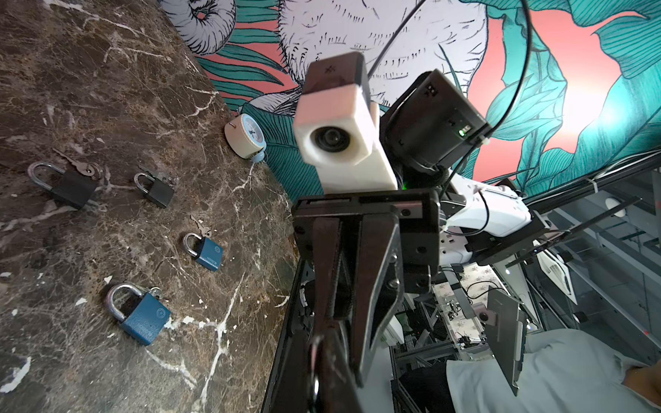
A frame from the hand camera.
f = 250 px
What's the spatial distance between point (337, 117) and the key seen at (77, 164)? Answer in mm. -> roughly 317 millimetres
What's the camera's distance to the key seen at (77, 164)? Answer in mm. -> The key seen at (77, 164) sits about 254 millimetres away.
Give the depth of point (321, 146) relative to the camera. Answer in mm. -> Point (321, 146) sits about 125 millimetres away.
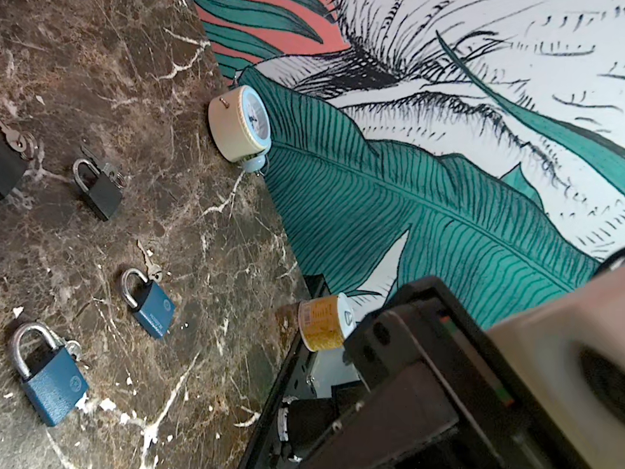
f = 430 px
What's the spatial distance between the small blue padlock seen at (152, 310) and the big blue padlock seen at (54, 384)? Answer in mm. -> roughly 114 millimetres
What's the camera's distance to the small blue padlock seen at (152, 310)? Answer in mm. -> The small blue padlock seen at (152, 310) sits about 353 millimetres away.
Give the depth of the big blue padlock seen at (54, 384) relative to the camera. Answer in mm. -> The big blue padlock seen at (54, 384) sits about 247 millimetres away.
